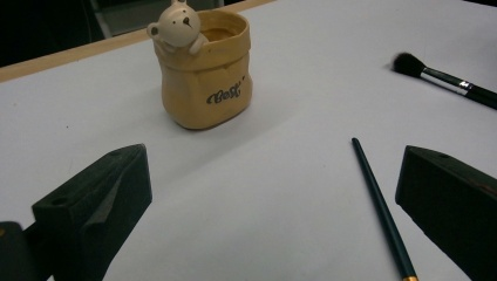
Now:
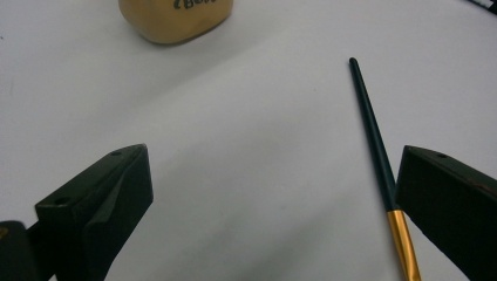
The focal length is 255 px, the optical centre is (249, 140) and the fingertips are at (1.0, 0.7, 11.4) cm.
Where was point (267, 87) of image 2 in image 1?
[282, 164]
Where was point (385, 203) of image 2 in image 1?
[400, 270]
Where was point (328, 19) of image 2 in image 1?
[331, 106]
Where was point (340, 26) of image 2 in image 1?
[342, 112]
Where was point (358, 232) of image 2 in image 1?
out of view
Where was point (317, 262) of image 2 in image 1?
out of view
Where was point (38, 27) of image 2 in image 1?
[95, 117]
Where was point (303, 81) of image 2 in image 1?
[313, 158]
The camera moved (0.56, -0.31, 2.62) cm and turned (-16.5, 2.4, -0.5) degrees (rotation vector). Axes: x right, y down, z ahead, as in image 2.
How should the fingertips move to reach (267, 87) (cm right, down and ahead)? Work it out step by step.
Same point in image 1: (282, 164)
Lens distortion: small
With the camera's turn undone = (282, 164) rotated by (16.5, -2.4, 0.5) degrees = (272, 90)
Parallax in x = 272 - 267 = 5 px, too small to triangulate
Depth ~ 17.3 cm
Right of the camera = (x - centre x) * depth / focal length = (267 - 249) * 17.3 / 255 = 1.2 cm
Down from the camera = (y - centre y) * depth / focal length = (87 - 140) * 17.3 / 255 = -3.6 cm
From the fingertips = (right, down, depth) - fingertips = (1.2, -3.6, 17.3) - (1.0, 0.7, 11.4) = (0.2, -4.3, 5.9) cm
Would the fingertips close on that exact spot? no
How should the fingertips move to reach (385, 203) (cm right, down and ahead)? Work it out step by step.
Same point in image 1: (400, 270)
Lens distortion: small
With the camera's turn undone = (400, 270) rotated by (16.5, -2.4, 0.5) degrees = (372, 187)
Parallax in y = 187 - 203 = -16 px
Pixels from centre = 187 - 140 = 47 px
Depth = (focal length * move down - pixels from centre * move ahead) / parallax = (255 * (-0.31) - 47 * 2.62) / (-16) = (-79.05 - 123.14) / (-16) = -202.19 / (-16) = 12.6 cm
Right of the camera = (x - centre x) * depth / focal length = (385 - 249) * 12.6 / 255 = 6.7 cm
Down from the camera = (y - centre y) * depth / focal length = (203 - 140) * 12.6 / 255 = 3.1 cm
From the fingertips = (right, down, depth) - fingertips = (6.7, 3.1, 12.6) - (1.0, 0.7, 11.4) = (5.7, 2.4, 1.2) cm
Would the fingertips close on that exact spot? no
